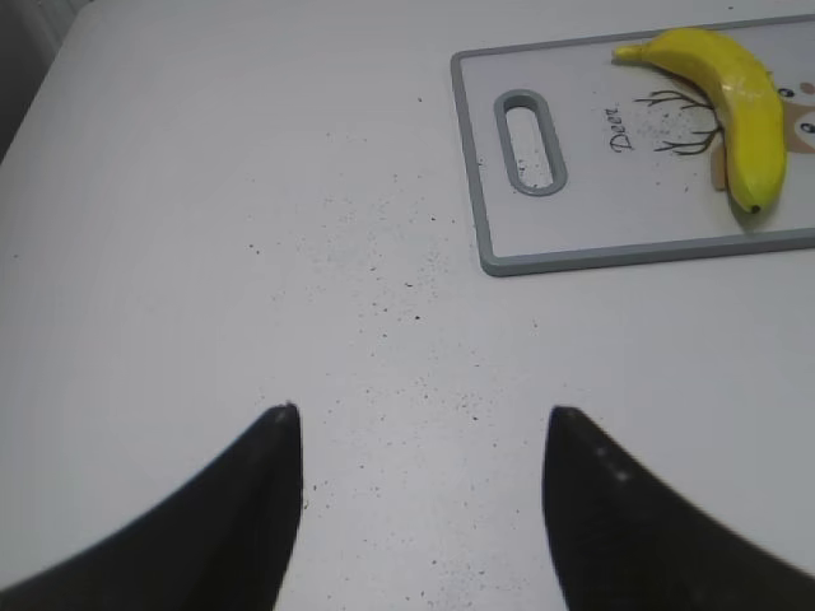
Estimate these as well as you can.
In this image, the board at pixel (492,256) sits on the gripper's right.
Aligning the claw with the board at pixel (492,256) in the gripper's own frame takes 0.048 m right and 0.050 m down.
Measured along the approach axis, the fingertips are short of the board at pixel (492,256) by 0.284 m.
